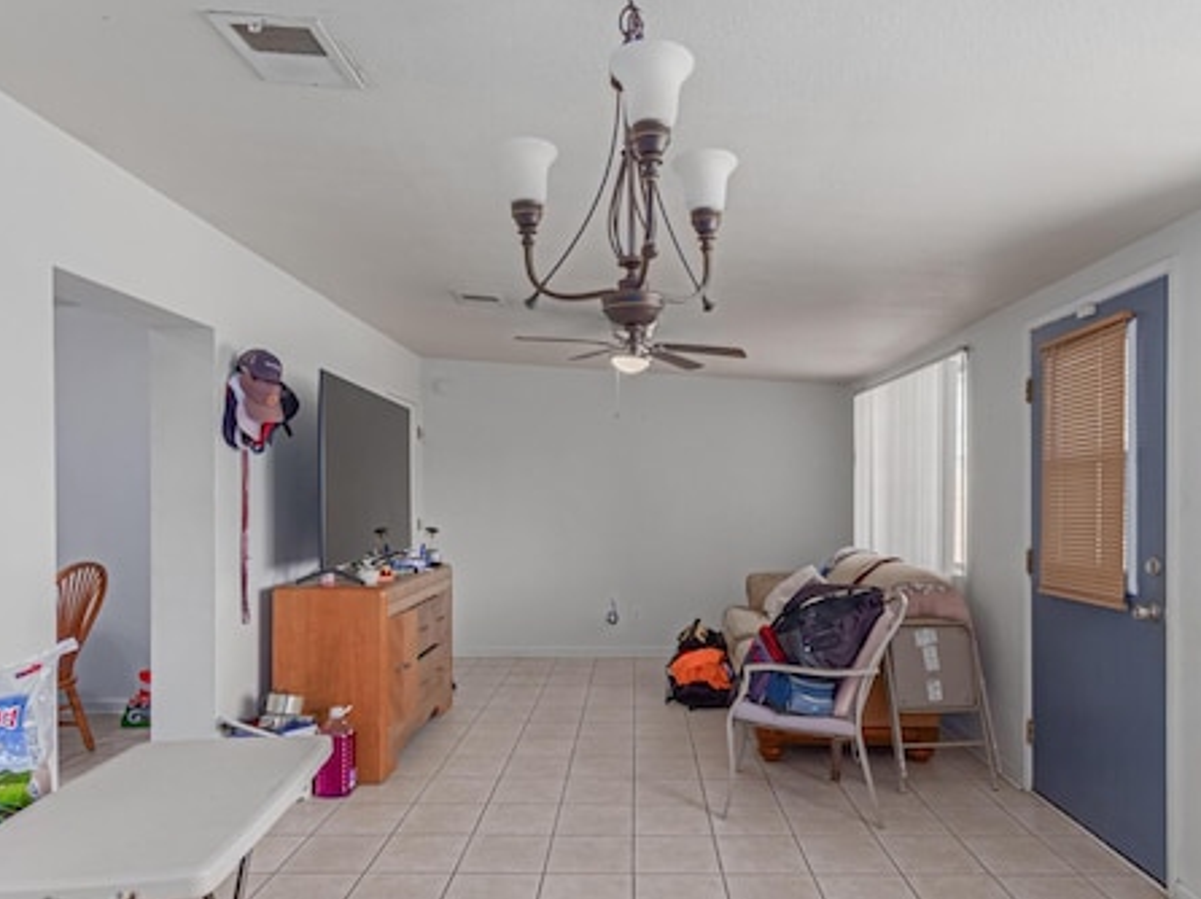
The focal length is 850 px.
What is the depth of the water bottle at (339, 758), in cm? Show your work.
Edge pixels: (334, 705), (334, 798)
Real size ≈ 40.0 cm
Size in the image = 798 - 705 = 93 px
Depth = focal length * real size / size in the image = 850 * 40.0 / 93 = 365.6 cm
